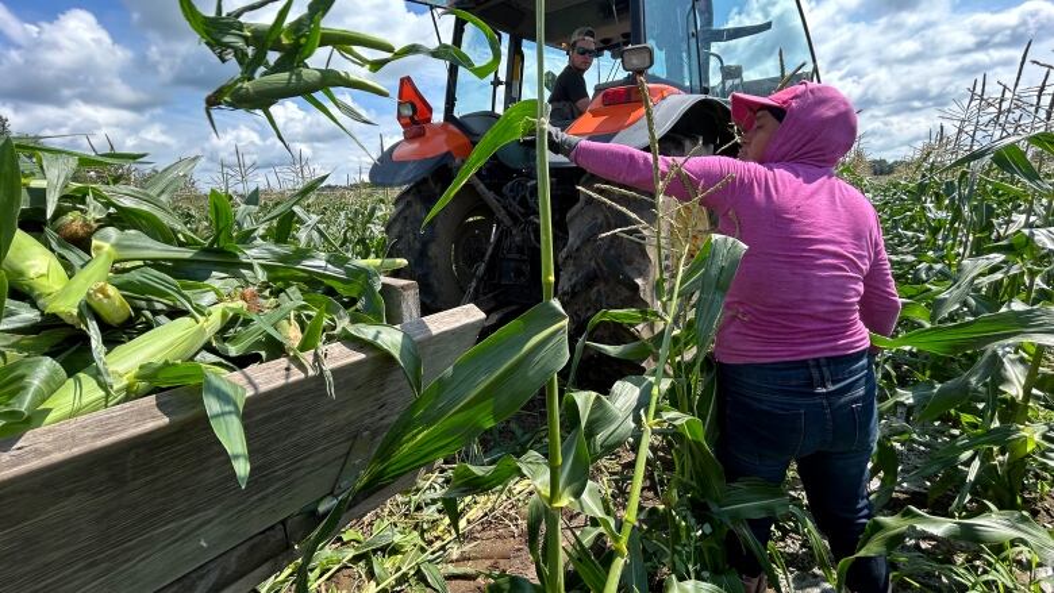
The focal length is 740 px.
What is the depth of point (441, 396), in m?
1.00
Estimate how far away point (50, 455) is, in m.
0.80
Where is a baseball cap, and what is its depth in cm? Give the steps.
Pixel: (761, 103)
Endpoints: (733, 114), (804, 89)
Apparent span = √((804 − 733)² + (114 − 89)²) = 75 px
True span ≈ 18.7 cm
Distance from the camera = focal length × true span ÷ apparent span = 740 × 18.7 ÷ 75 = 184.5 cm
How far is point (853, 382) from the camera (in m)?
1.71
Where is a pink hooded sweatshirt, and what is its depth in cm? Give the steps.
Pixel: (785, 234)
Endpoints: (734, 99), (858, 350)
Apparent span = √((858 − 734)² + (350 − 99)²) = 280 px
True span ≈ 63.8 cm
Distance from the camera = focal length × true span ÷ apparent span = 740 × 63.8 ÷ 280 = 168.6 cm
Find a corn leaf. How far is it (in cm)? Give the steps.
Pixel: (249, 258)
Endpoints: (92, 239), (379, 277)
Apparent span = √((379 − 92)² + (277 − 239)²) = 290 px
True span ≈ 49.2 cm
Distance from the camera = focal length × true span ÷ apparent span = 740 × 49.2 ÷ 290 = 125.5 cm
